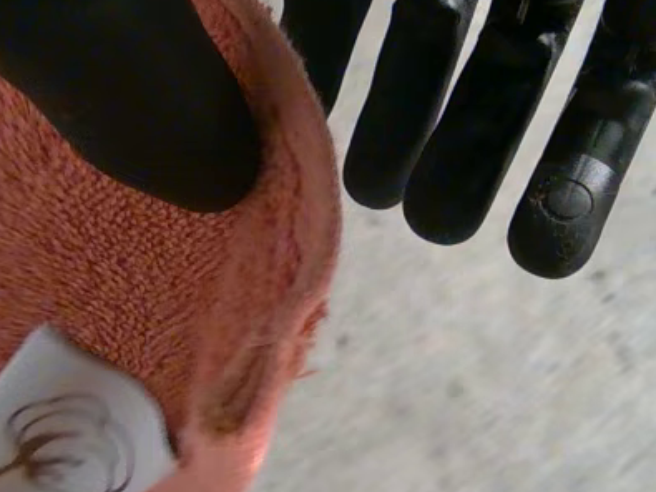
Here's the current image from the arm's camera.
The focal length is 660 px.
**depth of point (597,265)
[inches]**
24.7 in.

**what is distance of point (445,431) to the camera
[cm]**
55.2 cm.

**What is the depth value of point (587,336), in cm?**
60.4 cm.

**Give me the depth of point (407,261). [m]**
0.585 m.

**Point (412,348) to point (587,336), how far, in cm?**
17.4 cm.

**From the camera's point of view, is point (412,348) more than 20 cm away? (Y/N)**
Y.

